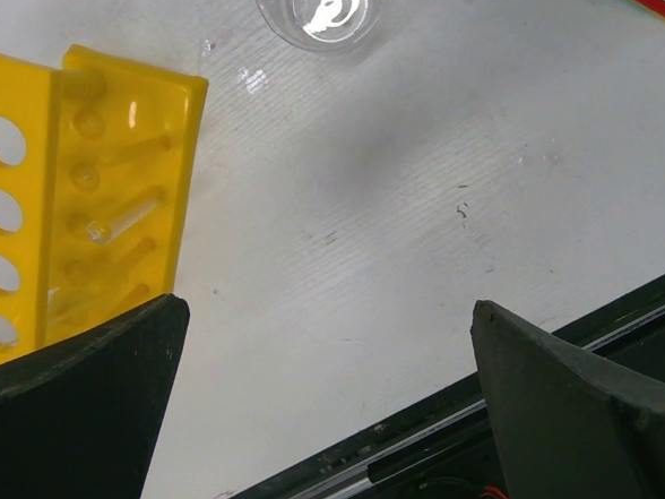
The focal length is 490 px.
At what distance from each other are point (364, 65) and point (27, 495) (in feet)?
0.83

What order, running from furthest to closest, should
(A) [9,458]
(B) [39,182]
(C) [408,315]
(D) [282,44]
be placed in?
(C) [408,315] > (D) [282,44] > (B) [39,182] > (A) [9,458]

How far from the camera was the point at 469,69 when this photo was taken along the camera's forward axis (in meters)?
0.27

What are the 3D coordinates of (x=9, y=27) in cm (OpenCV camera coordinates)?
(-18.2, -12.5, 27.8)

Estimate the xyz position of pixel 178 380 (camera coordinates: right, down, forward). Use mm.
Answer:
(-112, 95, 355)

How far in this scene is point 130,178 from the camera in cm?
29.1

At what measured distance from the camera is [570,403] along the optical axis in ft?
0.27

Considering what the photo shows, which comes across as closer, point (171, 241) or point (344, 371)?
point (171, 241)

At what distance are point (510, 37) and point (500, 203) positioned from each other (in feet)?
0.31

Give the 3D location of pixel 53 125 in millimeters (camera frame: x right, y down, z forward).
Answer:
(-118, -53, 209)

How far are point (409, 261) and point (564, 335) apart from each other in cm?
12.1

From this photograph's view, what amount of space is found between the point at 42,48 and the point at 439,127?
9.16 inches

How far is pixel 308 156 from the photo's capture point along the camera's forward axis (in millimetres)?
296

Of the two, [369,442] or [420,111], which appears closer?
[420,111]

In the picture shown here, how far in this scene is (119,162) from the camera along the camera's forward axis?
287 millimetres

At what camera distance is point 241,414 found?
36.4 centimetres

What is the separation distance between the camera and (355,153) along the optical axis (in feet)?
0.96

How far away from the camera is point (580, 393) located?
79mm

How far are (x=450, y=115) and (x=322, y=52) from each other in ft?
0.27

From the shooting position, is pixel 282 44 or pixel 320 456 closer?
pixel 282 44

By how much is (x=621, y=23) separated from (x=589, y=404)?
26.5 cm

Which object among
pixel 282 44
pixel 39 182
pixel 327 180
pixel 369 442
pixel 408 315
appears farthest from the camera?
pixel 369 442

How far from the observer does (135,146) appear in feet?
0.93
